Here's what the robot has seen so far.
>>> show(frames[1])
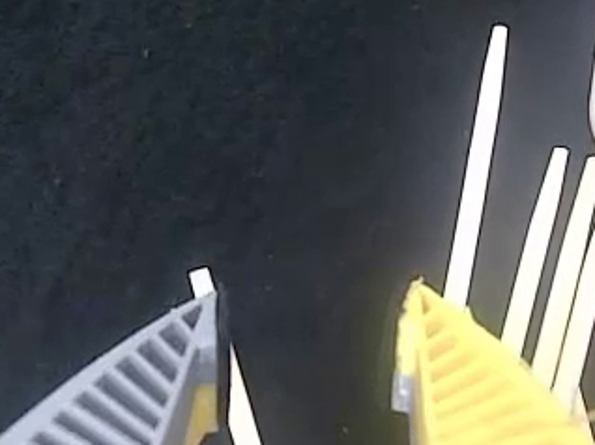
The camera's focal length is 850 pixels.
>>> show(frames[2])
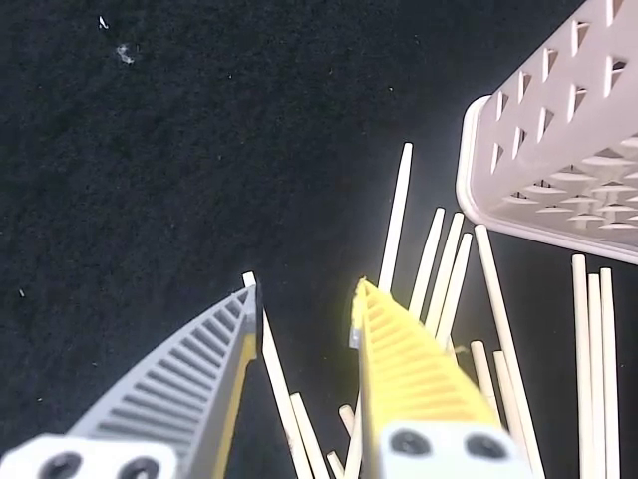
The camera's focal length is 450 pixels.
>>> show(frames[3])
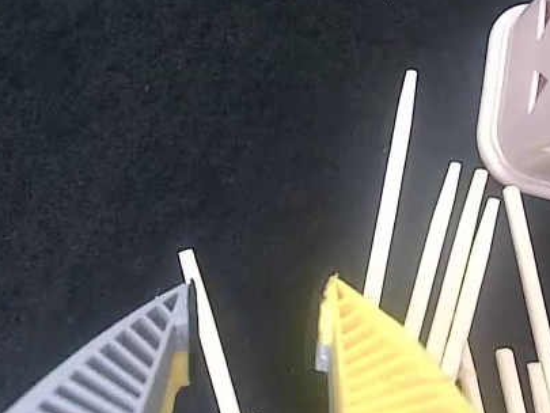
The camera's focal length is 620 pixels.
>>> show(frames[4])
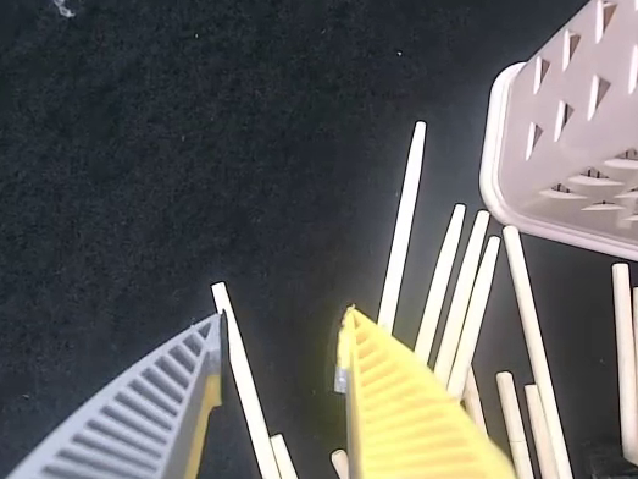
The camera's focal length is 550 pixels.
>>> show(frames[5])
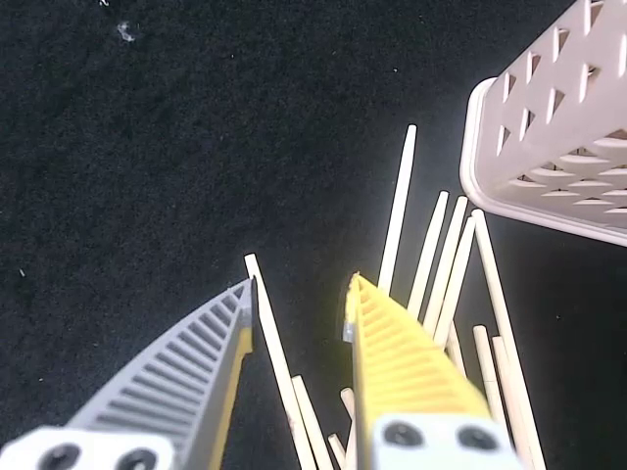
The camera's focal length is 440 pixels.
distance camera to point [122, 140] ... 206mm
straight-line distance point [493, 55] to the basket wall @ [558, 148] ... 105mm
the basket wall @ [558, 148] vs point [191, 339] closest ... Point [191, 339]
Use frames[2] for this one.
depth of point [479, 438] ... 75mm
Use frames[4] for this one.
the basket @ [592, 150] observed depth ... 169mm
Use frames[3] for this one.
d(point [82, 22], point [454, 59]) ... 135mm
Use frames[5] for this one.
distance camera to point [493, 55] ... 242mm
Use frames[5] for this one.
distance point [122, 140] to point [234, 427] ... 136mm
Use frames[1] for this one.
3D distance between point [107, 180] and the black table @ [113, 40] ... 37mm
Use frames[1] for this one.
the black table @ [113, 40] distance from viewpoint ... 217mm
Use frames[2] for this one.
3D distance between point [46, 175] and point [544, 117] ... 211mm
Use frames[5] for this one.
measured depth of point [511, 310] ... 210mm
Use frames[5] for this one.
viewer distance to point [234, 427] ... 182mm
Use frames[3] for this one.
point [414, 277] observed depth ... 209mm
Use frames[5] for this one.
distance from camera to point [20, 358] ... 180mm
